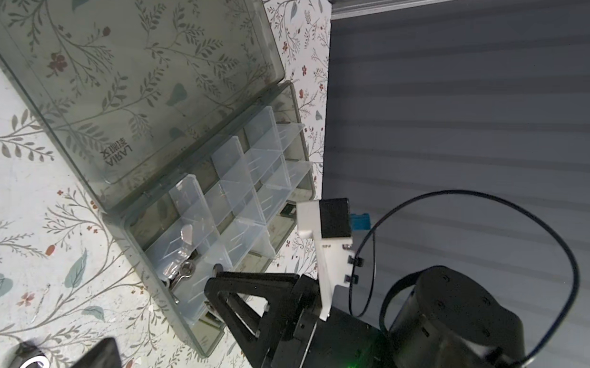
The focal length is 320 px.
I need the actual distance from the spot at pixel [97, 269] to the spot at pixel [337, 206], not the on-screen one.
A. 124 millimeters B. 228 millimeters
B.
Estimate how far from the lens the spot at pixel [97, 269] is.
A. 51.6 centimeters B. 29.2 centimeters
B.
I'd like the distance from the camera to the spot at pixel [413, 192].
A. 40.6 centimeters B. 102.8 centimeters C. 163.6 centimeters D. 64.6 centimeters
D.
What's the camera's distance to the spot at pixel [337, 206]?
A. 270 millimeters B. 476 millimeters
A.
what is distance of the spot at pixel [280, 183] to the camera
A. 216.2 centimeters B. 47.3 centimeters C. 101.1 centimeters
B.
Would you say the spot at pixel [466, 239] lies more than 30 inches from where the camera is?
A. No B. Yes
A.
